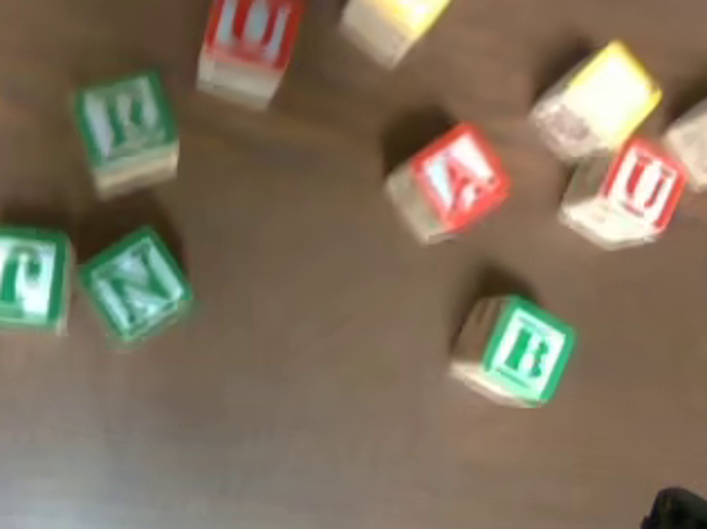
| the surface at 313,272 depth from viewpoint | 28.4 centimeters. |
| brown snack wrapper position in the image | No brown snack wrapper visible. |
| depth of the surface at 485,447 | 29.7 centimeters. |
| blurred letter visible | Yes. |
